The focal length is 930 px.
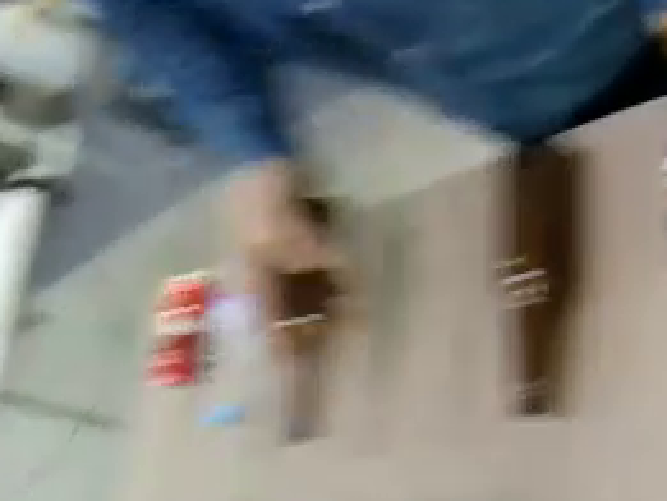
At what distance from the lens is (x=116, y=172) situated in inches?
158.73

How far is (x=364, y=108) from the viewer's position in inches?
107.14

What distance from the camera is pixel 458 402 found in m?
0.70

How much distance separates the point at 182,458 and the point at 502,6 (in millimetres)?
612

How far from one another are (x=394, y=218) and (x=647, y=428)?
1.128ft

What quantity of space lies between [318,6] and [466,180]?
7.48 inches

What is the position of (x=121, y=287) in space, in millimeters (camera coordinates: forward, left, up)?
(3588, 829, -138)

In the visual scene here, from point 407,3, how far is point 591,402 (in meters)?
0.32

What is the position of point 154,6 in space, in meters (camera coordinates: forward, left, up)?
(0.751, 0.143, 0.206)

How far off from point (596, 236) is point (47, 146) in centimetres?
480.7

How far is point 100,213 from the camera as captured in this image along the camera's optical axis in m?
4.03

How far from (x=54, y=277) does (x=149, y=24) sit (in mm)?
3729

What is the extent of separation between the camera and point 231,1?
735 millimetres

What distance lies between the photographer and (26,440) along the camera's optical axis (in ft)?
11.19

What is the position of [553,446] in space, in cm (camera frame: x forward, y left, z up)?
(61.0, -15.1, -12.8)

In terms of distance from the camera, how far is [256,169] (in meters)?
0.80

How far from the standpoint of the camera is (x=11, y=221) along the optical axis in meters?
2.07

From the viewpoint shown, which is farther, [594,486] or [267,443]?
[267,443]

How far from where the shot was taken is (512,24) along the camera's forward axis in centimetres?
72.2
